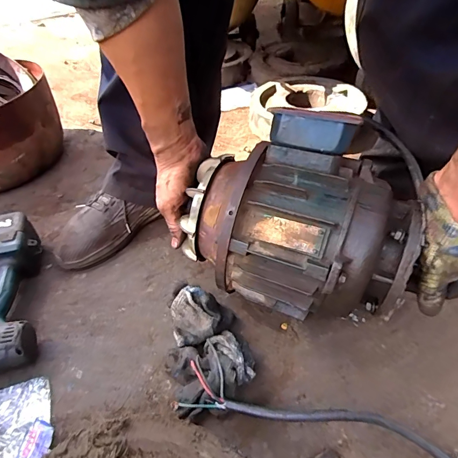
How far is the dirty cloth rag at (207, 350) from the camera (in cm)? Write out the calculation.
Edge pixels: (183, 282), (204, 410)
Actual size ≈ 15.7 cm
Size in pixels = √((204 − 183)² + (410 − 282)²) = 130 px
Focal length ≈ 350 px
Depth = focal length × actual size / size in pixels = 350 × 15.7 / 130 = 42.3 cm
